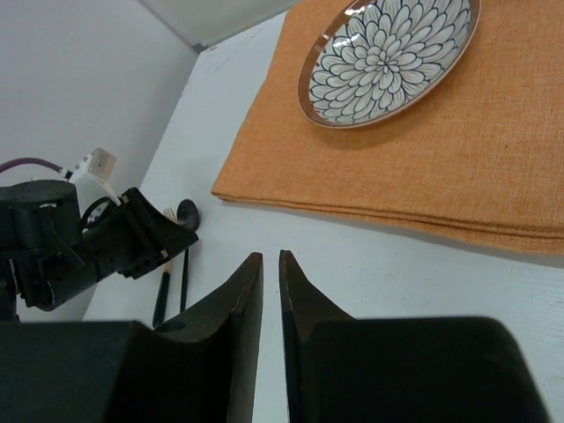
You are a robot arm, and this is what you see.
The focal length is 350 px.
Q: How far off is pixel [335, 24] from whoever took this picture?
1) 154.9 cm
2) 82.4 cm
3) 290.9 cm
4) 43.9 cm
A: 4
Q: quick check: pixel [3, 205] or pixel [94, 345] closer to cam?
1) pixel [3, 205]
2) pixel [94, 345]
A: 2
Q: Does pixel [90, 161] appear closer to the camera than pixel [267, 97] in this picture?
1) Yes
2) No
A: 1
Q: What's the camera depth reading for pixel [195, 158]?
1) 62.3 cm
2) 201.7 cm
3) 112.1 cm
A: 1
